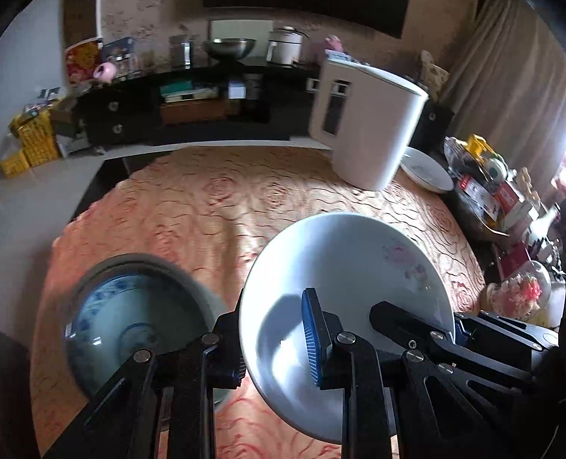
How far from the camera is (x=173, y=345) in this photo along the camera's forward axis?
181 millimetres

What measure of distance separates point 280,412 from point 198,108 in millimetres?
1277

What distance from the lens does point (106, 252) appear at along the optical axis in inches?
10.54

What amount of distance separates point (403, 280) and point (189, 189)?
13.80 inches

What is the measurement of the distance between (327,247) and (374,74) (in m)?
0.323

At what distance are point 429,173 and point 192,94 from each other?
1.142 meters

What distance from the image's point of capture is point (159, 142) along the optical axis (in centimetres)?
107.0

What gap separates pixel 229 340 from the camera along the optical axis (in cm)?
8.1

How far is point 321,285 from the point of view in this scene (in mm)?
130

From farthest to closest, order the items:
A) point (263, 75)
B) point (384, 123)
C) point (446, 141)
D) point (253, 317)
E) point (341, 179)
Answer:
point (263, 75), point (446, 141), point (341, 179), point (384, 123), point (253, 317)

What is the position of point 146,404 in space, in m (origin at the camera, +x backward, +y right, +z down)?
(-0.045, -0.041, 0.052)

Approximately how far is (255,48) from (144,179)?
39.82 inches

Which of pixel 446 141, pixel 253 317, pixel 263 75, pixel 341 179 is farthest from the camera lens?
pixel 263 75

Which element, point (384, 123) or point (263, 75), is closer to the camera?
point (384, 123)

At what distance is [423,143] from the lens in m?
1.270

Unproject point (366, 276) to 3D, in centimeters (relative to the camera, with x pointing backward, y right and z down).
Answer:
(-13.3, 5.1, 2.9)

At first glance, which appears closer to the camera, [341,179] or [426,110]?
[341,179]

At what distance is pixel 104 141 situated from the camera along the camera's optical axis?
950 mm

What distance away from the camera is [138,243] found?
287 mm

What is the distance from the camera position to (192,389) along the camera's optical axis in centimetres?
5.2

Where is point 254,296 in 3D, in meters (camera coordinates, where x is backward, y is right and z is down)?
(-0.095, -0.012, 0.029)

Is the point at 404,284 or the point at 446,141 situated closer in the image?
the point at 404,284

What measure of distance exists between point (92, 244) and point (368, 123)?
0.495 meters
